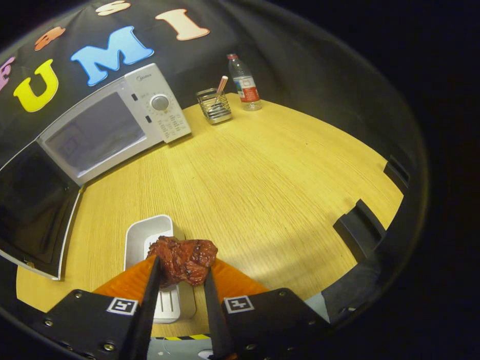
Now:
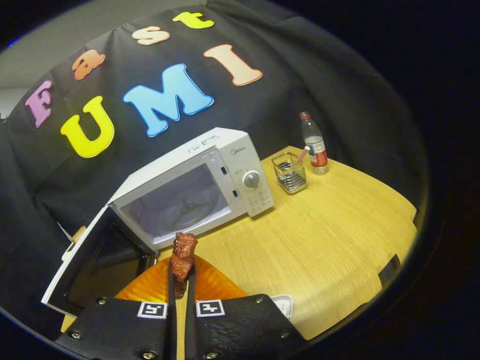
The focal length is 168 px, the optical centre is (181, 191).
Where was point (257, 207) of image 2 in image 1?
[170, 132]
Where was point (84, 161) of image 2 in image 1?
[31, 115]
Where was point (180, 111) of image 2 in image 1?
[121, 62]
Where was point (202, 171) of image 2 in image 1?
[117, 100]
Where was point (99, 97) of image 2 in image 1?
[50, 60]
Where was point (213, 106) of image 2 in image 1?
[152, 57]
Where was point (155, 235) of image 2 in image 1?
[80, 169]
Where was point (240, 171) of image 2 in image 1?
[146, 94]
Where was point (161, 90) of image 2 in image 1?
[105, 47]
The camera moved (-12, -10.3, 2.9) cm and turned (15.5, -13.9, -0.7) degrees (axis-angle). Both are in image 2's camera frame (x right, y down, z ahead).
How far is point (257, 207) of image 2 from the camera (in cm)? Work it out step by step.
In image 1: (170, 132)
Lens distortion: too large to triangulate
Depth ≈ 40.6 cm
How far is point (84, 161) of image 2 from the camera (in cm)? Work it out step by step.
In image 1: (31, 115)
Lens distortion: too large to triangulate
Depth ≈ 77.7 cm
